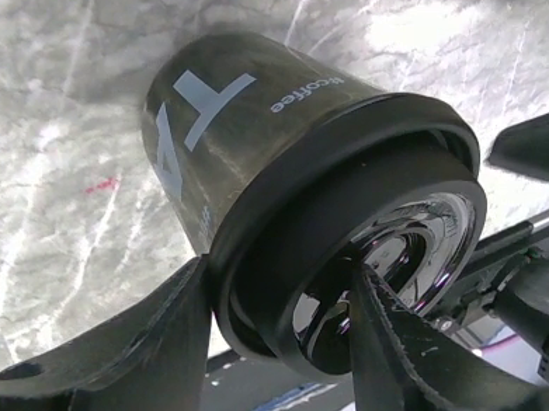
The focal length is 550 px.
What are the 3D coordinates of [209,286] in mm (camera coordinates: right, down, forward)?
(-16, 20, 135)

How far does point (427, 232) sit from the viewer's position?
0.144 meters

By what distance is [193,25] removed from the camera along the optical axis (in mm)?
195

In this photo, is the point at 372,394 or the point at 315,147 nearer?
the point at 372,394

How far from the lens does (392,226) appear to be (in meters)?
0.133

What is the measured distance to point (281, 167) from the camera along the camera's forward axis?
123 mm

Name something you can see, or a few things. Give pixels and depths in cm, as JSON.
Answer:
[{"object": "takeout coffee", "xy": [263, 119], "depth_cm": 14.3}]

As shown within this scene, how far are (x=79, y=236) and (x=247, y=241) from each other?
11.8cm

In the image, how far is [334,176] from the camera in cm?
12.4

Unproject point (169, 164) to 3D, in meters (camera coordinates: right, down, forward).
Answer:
(-0.032, -0.013, 0.172)

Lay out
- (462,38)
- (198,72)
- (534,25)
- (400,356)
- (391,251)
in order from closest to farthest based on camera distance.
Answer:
(400,356), (391,251), (198,72), (462,38), (534,25)

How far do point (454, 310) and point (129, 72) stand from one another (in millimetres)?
325

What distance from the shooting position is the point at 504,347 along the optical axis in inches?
21.19

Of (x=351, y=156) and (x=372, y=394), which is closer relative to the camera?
(x=372, y=394)

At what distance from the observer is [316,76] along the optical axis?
0.501ft

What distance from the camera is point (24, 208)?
201 millimetres

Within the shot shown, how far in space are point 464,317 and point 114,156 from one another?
332 millimetres
